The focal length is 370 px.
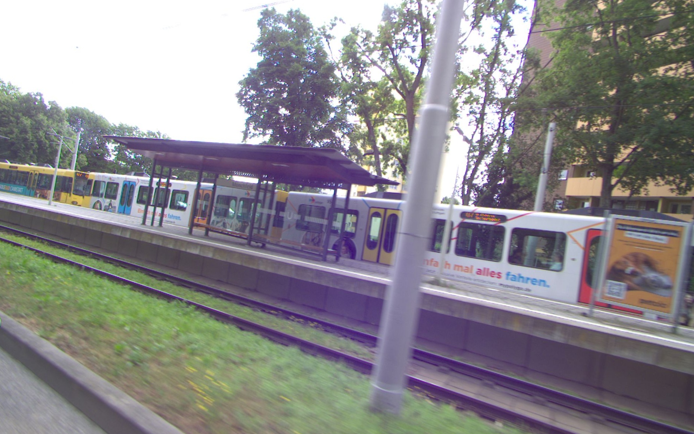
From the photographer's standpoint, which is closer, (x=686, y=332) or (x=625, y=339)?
(x=625, y=339)

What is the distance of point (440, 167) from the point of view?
141 inches

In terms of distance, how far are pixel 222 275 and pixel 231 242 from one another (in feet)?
9.17

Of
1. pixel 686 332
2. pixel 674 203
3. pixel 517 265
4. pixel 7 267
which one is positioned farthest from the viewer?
pixel 674 203

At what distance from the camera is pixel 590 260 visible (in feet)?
34.0

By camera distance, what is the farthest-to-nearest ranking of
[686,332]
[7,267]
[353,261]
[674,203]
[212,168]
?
1. [674,203]
2. [212,168]
3. [353,261]
4. [686,332]
5. [7,267]

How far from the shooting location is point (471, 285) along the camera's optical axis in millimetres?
11113

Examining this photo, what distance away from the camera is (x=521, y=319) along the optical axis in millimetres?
6730

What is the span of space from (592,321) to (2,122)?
6878cm

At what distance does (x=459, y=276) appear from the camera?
482 inches

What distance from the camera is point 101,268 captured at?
10.8m

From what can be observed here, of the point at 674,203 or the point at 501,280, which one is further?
the point at 674,203

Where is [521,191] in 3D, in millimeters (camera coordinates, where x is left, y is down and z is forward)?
(-13491, -1849, 28653)

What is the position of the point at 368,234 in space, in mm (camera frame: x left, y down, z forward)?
(-823, 669, 14414)

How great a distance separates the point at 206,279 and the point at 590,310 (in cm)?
1079

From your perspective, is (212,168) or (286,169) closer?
(286,169)

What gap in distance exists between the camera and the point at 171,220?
21067mm

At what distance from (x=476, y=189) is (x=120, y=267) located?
22.1m

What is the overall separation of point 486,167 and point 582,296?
53.0 ft

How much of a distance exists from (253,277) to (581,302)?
31.0ft

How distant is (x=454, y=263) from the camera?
12.4 metres

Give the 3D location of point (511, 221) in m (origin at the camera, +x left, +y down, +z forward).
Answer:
(-5.19, 0.13, 11.65)

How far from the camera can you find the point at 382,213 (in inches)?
559
